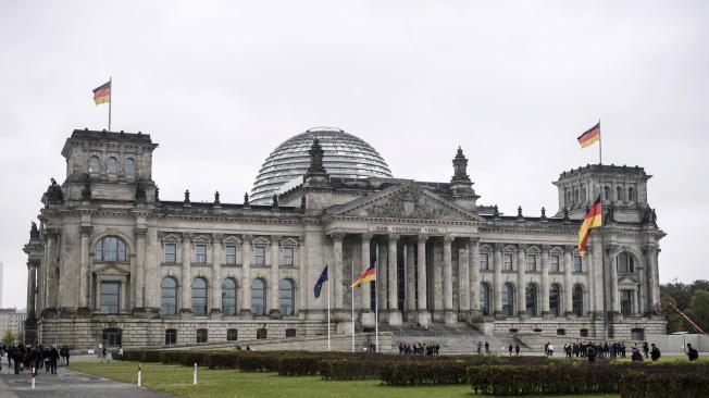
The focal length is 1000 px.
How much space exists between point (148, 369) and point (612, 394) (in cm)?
3411

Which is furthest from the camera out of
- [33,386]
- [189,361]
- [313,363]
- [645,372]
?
[189,361]

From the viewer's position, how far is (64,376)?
185ft

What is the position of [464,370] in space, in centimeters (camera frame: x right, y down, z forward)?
(507, 787, 4600)

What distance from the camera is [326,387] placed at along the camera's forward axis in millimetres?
44281

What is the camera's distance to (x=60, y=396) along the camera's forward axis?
3984 cm

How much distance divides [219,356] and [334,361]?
16.3m

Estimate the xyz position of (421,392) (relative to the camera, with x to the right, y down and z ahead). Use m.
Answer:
(2.75, 7.93, 41.12)

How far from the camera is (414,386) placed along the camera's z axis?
1753 inches

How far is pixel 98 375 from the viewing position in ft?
186

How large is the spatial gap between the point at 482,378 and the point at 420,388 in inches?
218

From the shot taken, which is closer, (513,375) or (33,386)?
(513,375)

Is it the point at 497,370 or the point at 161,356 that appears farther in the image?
the point at 161,356

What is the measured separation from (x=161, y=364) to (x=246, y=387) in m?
30.0

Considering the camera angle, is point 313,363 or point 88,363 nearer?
point 313,363

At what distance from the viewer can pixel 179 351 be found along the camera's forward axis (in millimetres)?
74562

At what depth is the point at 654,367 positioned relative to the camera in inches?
1570

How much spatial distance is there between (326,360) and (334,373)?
1.90 meters

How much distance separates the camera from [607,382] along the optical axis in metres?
39.2

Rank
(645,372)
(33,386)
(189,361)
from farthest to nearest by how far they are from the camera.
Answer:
(189,361) > (33,386) > (645,372)

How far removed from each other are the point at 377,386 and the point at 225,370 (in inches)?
810

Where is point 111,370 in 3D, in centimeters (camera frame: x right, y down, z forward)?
(-1533, 1080, 6309)

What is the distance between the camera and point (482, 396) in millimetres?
37938
